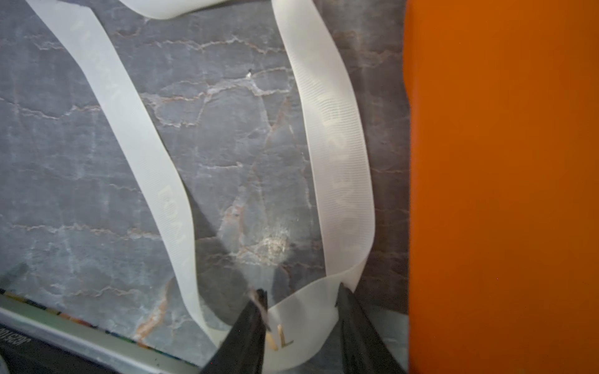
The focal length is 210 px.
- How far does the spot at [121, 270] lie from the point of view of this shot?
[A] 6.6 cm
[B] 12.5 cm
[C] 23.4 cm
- B
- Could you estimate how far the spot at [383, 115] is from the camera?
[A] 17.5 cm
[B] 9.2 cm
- B
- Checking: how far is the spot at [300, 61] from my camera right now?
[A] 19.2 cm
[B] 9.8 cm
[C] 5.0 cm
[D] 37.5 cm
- B
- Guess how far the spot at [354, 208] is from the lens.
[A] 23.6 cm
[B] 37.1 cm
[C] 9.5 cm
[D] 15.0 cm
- C
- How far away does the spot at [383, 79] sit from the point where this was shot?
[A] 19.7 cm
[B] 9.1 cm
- B
